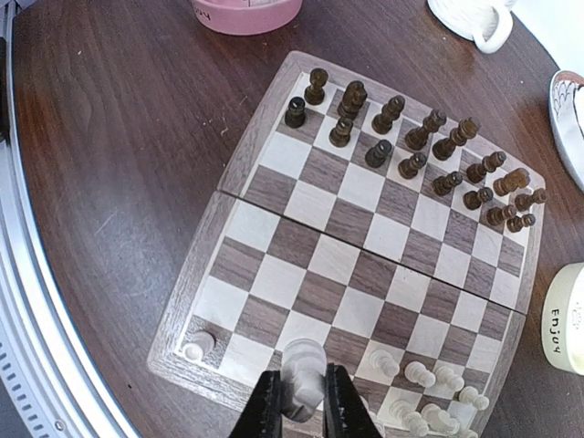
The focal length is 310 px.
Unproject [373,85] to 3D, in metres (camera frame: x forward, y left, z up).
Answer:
(0.249, -0.067, 0.115)

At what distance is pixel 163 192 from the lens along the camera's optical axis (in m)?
0.238

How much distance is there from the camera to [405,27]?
0.301 m

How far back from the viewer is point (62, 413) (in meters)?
0.185

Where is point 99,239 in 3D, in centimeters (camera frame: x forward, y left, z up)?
(22.5, 16.6, -1.9)

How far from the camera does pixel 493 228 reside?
232mm

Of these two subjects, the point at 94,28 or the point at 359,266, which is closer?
the point at 359,266

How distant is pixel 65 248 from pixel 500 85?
499 millimetres

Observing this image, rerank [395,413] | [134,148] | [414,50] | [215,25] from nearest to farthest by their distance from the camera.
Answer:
1. [395,413]
2. [134,148]
3. [215,25]
4. [414,50]

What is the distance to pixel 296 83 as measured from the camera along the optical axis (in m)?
0.241

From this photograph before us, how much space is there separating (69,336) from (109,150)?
0.558ft

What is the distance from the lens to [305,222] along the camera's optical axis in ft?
0.715

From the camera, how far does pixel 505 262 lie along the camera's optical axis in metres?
0.227

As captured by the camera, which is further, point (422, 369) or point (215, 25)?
point (215, 25)

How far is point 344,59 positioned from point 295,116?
0.378ft

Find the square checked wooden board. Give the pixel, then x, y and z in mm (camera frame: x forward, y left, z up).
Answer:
[315,296], at (209, -13, -55)

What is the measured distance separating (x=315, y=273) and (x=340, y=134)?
0.332 ft

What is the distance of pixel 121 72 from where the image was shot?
25.8cm
